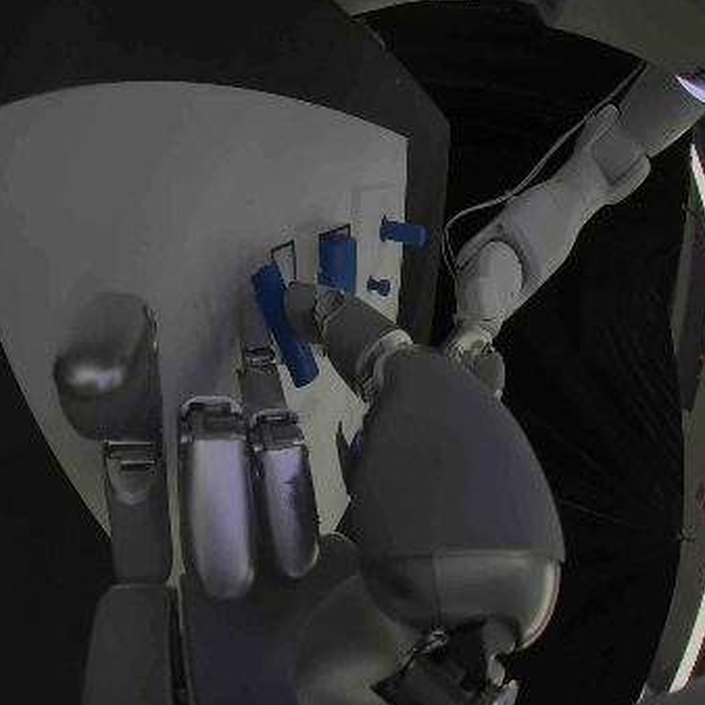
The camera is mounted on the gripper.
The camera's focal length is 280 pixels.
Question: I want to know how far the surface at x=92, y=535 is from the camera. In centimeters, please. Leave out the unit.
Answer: 7.5

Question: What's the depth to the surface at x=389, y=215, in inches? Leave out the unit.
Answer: 11.5

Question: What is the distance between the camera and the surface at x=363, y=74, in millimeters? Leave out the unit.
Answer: 207

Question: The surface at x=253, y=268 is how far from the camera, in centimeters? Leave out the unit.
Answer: 14.1

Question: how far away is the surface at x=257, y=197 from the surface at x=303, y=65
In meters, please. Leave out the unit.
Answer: 0.083

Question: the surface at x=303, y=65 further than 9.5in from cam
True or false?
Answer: false

